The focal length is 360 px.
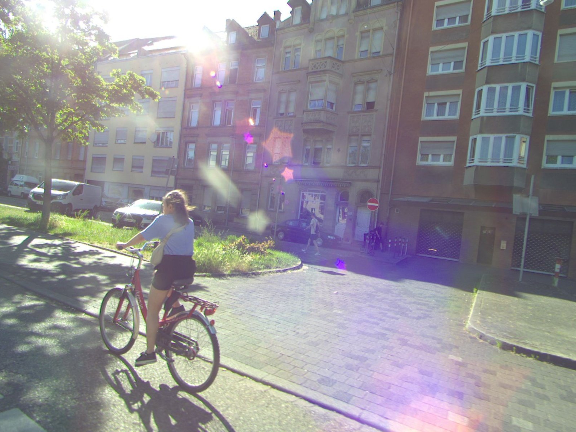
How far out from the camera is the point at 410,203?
2037cm

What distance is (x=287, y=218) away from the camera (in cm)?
2702

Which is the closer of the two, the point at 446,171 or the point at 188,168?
the point at 446,171

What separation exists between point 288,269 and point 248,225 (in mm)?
18810

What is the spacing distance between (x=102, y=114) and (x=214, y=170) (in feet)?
58.4

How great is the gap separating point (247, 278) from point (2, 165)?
5488 centimetres

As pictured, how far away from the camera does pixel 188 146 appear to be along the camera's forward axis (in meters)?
33.1

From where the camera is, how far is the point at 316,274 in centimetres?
1053

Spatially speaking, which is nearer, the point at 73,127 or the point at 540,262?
the point at 73,127

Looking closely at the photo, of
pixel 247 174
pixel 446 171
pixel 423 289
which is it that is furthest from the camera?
pixel 247 174

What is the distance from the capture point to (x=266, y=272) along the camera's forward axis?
9.41 m

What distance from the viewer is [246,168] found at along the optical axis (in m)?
29.8

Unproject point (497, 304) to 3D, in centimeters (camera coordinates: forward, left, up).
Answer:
(785, -474, -192)

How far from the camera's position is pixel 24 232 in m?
11.4

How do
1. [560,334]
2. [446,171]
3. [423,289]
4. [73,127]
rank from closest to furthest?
[560,334], [423,289], [73,127], [446,171]

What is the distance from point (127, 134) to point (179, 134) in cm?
732

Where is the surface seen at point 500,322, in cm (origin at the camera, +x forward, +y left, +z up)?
(628, -385, -186)

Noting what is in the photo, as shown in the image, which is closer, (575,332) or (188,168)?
(575,332)

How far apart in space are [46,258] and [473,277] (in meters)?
14.0

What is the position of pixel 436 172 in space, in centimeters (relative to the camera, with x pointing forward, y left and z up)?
(2119, -895, 252)

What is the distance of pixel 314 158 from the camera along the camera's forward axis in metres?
26.8

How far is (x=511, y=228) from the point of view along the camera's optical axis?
19.1 metres

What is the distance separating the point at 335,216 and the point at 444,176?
7485mm
